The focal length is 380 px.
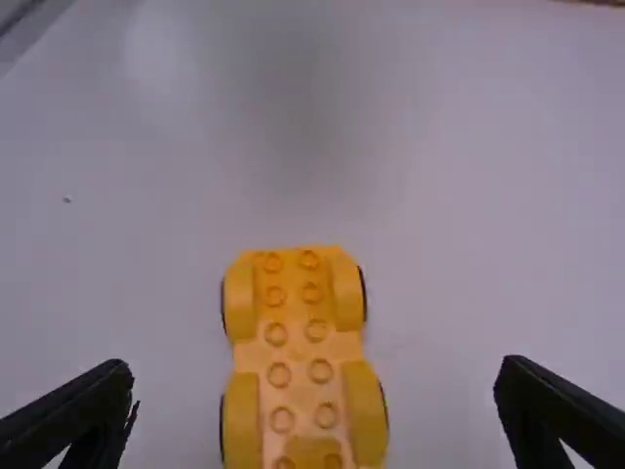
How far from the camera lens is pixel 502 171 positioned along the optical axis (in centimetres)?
23.1

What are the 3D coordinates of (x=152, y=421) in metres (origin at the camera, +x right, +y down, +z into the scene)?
(-0.066, 0.075, 0.157)

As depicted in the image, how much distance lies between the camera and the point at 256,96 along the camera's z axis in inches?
10.18

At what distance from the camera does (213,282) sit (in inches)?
7.44

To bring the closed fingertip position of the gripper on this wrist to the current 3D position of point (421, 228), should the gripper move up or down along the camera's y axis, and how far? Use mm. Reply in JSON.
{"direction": "up", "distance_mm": 41}

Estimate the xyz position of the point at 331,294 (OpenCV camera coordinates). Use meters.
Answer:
(0.007, 0.023, 0.159)

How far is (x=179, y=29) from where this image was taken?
29.5 cm

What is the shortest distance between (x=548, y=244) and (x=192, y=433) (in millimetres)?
198

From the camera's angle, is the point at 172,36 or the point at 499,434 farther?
the point at 172,36

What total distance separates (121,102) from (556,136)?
0.942 feet

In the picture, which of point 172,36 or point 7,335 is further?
point 172,36

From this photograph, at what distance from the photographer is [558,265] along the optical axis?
7.82 inches

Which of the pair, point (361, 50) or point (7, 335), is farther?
point (361, 50)

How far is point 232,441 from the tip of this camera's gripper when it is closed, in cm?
5.3

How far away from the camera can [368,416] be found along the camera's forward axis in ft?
0.436

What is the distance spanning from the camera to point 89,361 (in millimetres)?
168

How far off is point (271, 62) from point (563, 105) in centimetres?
20.8

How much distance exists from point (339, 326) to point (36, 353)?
0.136m

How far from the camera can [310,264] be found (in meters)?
0.167

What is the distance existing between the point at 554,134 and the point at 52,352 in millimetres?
310

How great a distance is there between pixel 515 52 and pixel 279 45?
0.182 m

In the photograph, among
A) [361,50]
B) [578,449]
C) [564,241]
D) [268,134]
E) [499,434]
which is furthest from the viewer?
[361,50]

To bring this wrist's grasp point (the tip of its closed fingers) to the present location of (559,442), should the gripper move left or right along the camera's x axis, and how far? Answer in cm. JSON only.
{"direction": "right", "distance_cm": 5.1}

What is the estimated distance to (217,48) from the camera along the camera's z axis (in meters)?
0.285

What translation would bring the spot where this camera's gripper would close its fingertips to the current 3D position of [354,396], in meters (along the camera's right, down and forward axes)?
(0.014, 0.021, 0.041)

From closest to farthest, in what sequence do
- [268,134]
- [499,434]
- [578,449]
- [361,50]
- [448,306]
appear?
[578,449] < [499,434] < [448,306] < [268,134] < [361,50]

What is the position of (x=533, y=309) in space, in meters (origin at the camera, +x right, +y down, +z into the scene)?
(0.108, 0.034, 0.186)
